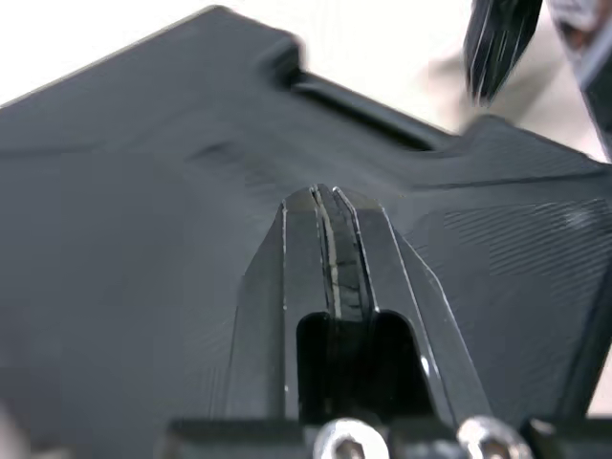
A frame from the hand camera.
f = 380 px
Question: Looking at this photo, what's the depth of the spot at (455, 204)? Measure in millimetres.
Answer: 164 millimetres

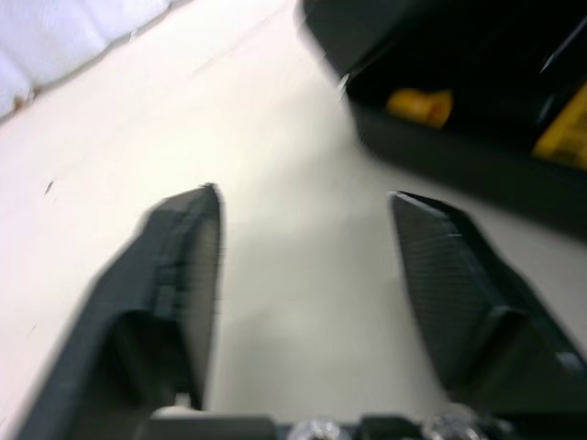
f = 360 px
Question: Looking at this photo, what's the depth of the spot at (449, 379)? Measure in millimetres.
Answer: 70 millimetres

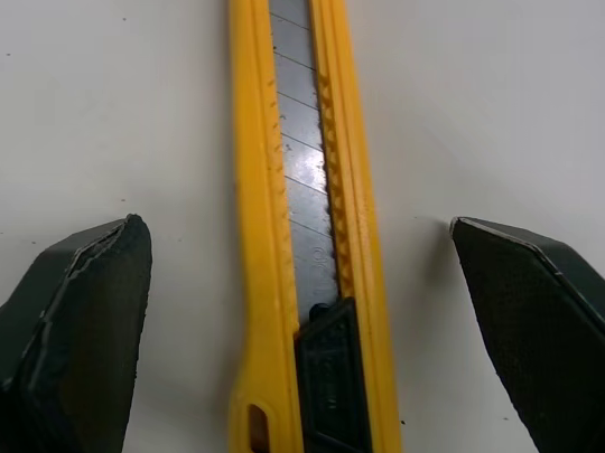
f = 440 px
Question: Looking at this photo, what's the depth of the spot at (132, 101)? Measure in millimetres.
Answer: 99 millimetres

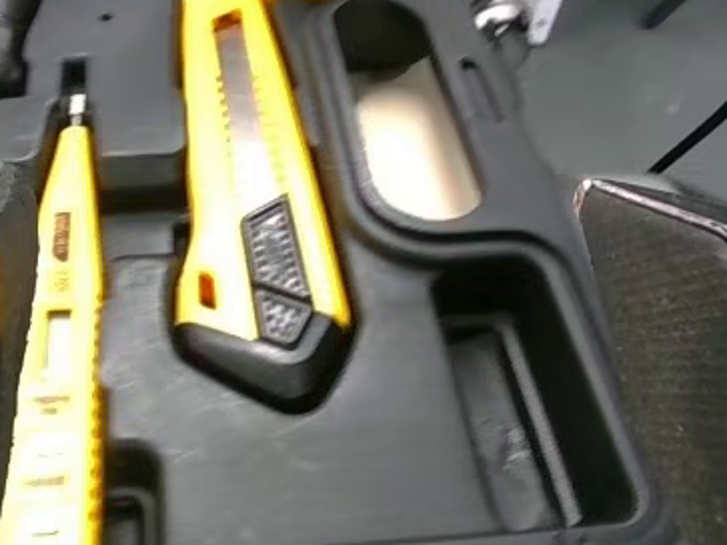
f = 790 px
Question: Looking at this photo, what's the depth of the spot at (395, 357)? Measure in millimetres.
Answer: 167 millimetres

